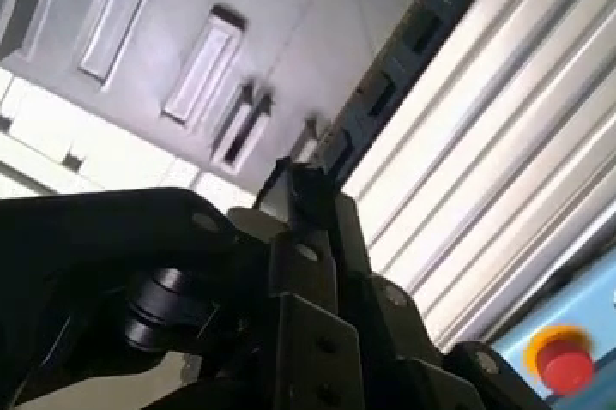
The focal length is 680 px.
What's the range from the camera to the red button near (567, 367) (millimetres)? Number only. 362
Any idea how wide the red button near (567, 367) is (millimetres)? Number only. 27
